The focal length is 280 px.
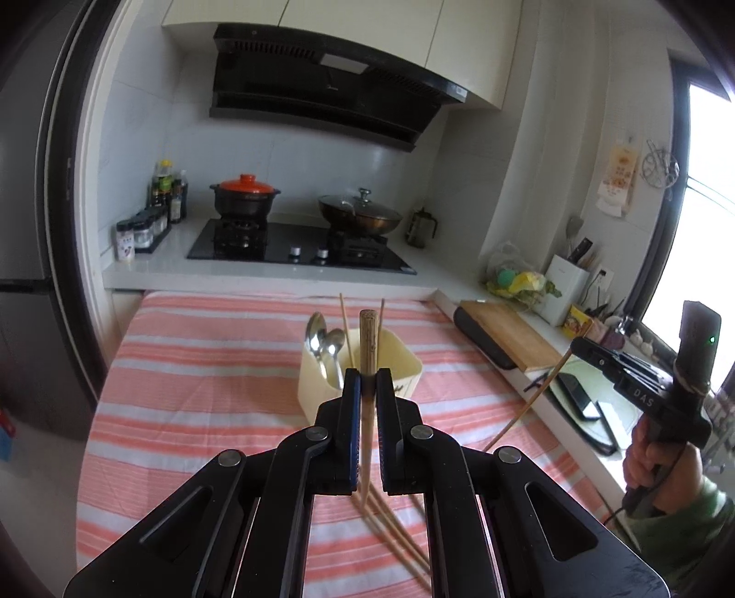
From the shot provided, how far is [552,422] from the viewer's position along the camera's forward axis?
1.618 feet

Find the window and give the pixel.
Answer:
(709, 221)

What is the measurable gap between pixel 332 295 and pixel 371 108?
767 millimetres

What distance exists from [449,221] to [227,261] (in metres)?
0.942

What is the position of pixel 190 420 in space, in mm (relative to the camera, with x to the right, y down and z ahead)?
(-270, 179, 353)

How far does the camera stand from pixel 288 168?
1.093 metres

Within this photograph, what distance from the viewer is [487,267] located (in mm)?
1077

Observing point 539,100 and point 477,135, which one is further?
point 477,135

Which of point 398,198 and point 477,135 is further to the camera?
point 398,198

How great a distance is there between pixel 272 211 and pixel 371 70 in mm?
728

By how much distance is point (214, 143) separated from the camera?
91.4cm

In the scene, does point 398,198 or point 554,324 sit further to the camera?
point 398,198

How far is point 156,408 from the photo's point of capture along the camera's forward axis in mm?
343

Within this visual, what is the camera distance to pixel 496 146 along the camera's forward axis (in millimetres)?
914

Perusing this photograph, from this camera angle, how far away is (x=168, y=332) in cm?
49.5

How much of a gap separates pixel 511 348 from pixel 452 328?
0.216 m

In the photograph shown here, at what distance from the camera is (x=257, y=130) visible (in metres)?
0.957

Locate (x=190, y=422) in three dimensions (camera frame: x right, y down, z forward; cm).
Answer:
(-26.9, 18.2, 34.9)
